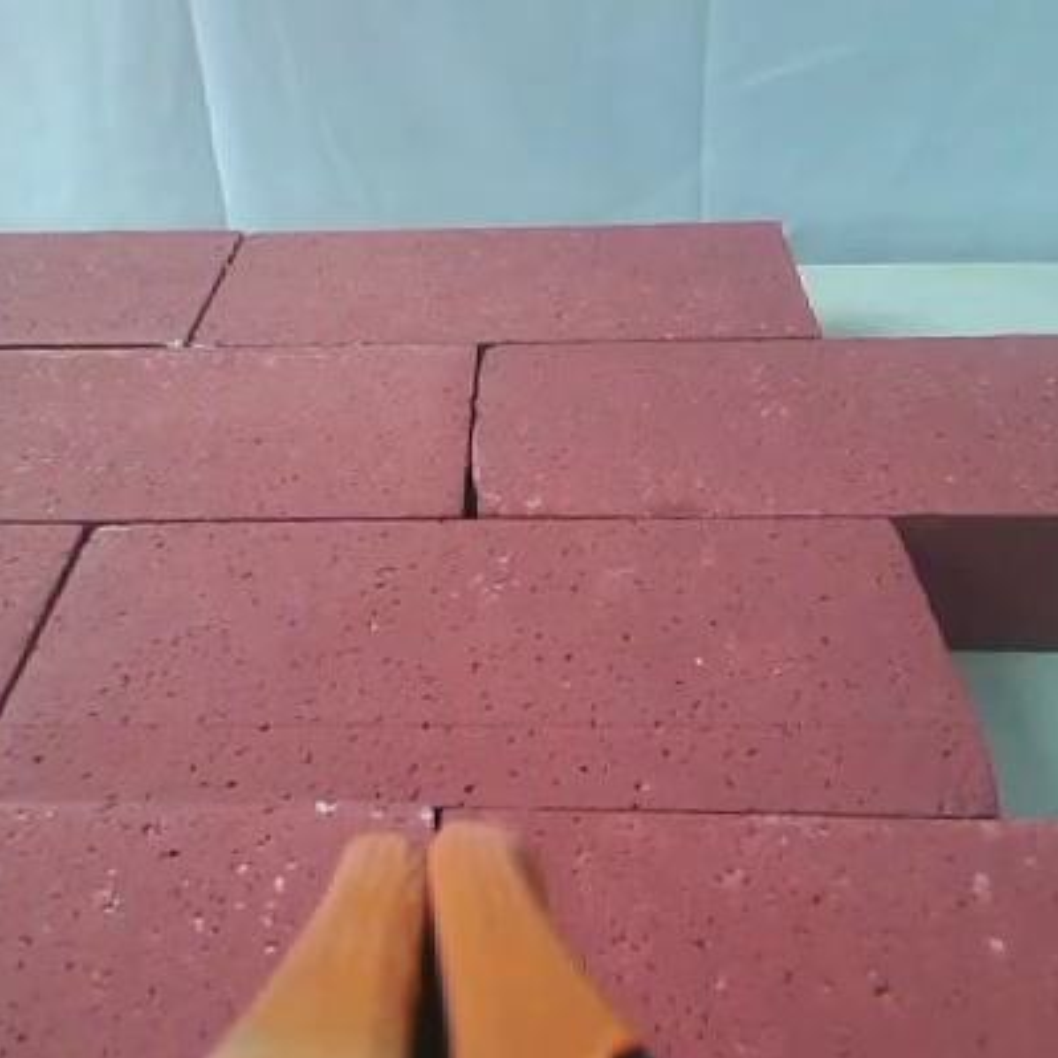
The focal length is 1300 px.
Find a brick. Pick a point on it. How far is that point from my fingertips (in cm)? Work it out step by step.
Where the fingertips would meet: pixel (432, 927), depth ~ 12.0 cm
Brick: pixel (534, 664), depth ~ 33.3 cm
Forward = object depth - fingertip depth = 33.3 - 12.0 = 21.3 cm
Right of the fingertips ~ 2.5 cm
Down from the fingertips ~ -1.1 cm
Straight-line distance = sqrt(forward**2 + right**2 + down**2) = sqrt(21.3**2 + 2.5**2 + (-1.1)**2) = 21.5 cm
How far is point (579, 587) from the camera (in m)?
0.36
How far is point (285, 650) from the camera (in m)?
0.34
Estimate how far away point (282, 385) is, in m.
0.47
